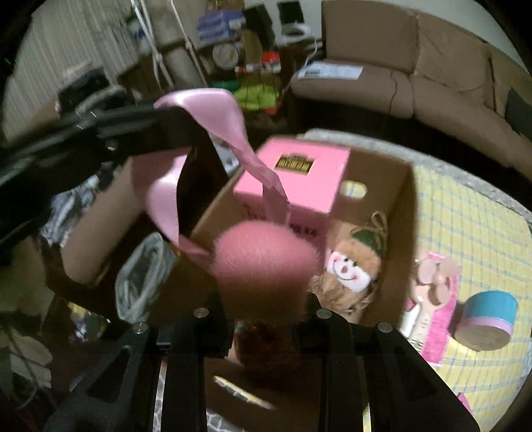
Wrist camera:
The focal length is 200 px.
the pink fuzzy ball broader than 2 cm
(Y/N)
Y
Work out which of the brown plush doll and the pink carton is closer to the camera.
pink carton
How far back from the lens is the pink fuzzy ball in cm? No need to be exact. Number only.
7
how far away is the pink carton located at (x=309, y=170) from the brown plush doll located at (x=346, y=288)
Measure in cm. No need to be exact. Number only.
15
